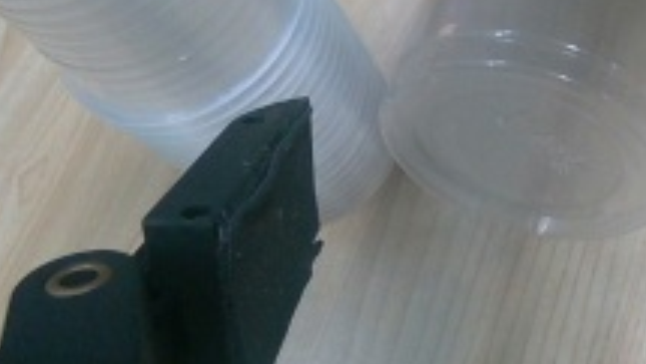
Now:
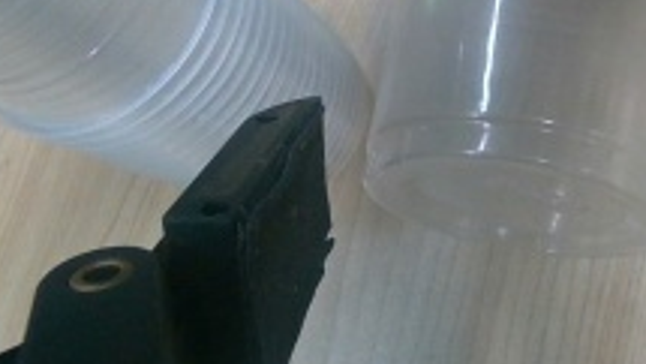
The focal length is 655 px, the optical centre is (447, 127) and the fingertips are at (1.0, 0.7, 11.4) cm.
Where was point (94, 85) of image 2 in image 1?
[174, 86]
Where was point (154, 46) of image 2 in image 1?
[236, 59]
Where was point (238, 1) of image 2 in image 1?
[312, 26]
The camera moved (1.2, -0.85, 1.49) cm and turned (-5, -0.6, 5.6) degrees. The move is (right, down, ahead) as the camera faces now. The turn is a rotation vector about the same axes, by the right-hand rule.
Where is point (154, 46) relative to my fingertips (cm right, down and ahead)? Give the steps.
Match in image 1: (236, 59)
Lens distortion: small
Corrected for the turn = (236, 59) rotated by (5, 0.6, -5.6) degrees = (233, 22)
Disparity in x = 233 - 154 = 79 px
Pixels from centre = 233 - 447 = -214 px
Depth = (focal length * move right - pixels from centre * move ahead) / disparity = (655 * 1.2 - (-214) * 1.49) / 79 = (786 - (-318.86)) / 79 = 1104.86 / 79 = 14.0 cm
Right of the camera = (x - centre x) * depth / focal length = (154 - 447) * 14.0 / 655 = -6.3 cm
Down from the camera = (y - centre y) * depth / focal length = (46 - 127) * 14.0 / 655 = -1.7 cm
Offset = (right, down, depth) - fingertips = (-6.3, -1.7, 14.0) - (1.0, 0.7, 11.4) = (-7.3, -2.4, 2.6) cm
Between the fingers? no
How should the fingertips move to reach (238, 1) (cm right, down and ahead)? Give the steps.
Match in image 1: (312, 26)
Lens distortion: small
Corrected for the turn = (312, 26) rotated by (5, 0.6, -5.6) degrees = (305, -19)
Disparity in x = 305 - 238 = 67 px
Pixels from centre = 305 - 447 = -142 px
Depth = (focal length * move right - pixels from centre * move ahead) / disparity = (655 * 1.2 - (-142) * 1.49) / 67 = (786 - (-211.58)) / 67 = 997.58 / 67 = 14.9 cm
Right of the camera = (x - centre x) * depth / focal length = (238 - 447) * 14.9 / 655 = -4.8 cm
Down from the camera = (y - centre y) * depth / focal length = (1 - 127) * 14.9 / 655 = -2.9 cm
Offset = (right, down, depth) - fingertips = (-4.8, -2.9, 14.9) - (1.0, 0.7, 11.4) = (-5.8, -3.6, 3.5) cm
Between the fingers? no
